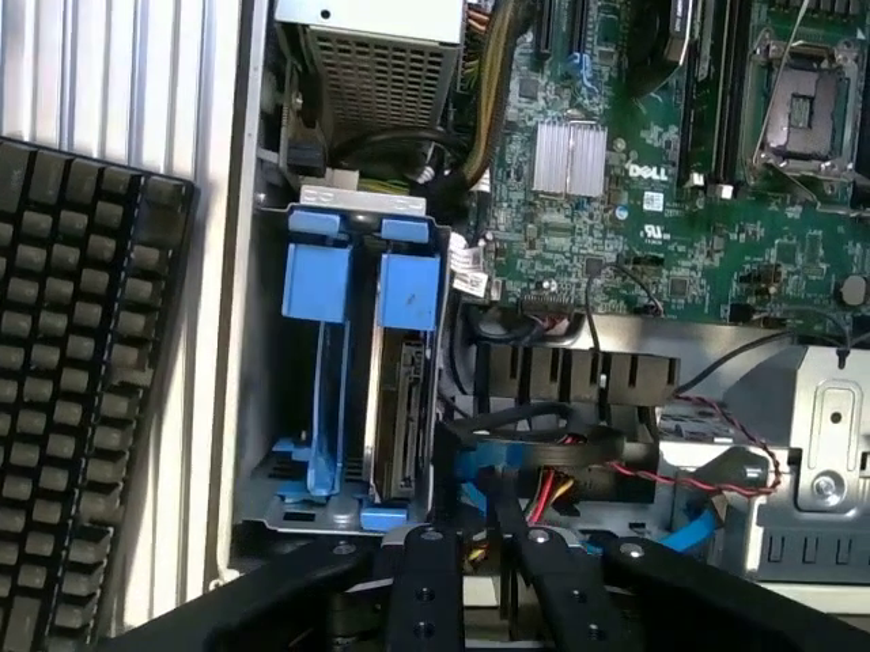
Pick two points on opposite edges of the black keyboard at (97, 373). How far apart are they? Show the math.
True size ~ 27.2 cm
Edge pixels: (97, 162), (97, 616)
Size in pixels = 616 - 162 = 454 px
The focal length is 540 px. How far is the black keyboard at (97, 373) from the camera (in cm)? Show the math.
Distance = focal length * true size / size in pixels = 540 * 27.2 / 454 = 32.4 cm
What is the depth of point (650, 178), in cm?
34.4
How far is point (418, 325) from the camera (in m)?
0.195
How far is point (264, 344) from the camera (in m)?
0.211
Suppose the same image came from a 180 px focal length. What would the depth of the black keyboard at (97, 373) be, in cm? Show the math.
Distance = focal length * true size / size in pixels = 180 * 27.2 / 454 = 10.8 cm
